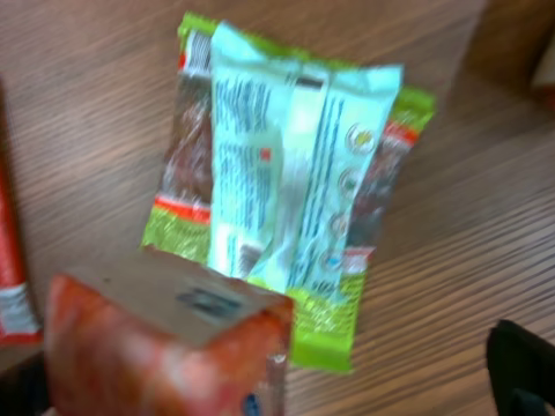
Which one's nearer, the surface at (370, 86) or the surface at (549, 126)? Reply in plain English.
the surface at (370, 86)
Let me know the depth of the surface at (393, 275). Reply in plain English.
24.6 centimetres from the camera.
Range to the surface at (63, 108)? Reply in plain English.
20.3 centimetres from the camera.
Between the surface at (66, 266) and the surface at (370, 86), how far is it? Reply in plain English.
Somewhere around 19.7 centimetres.
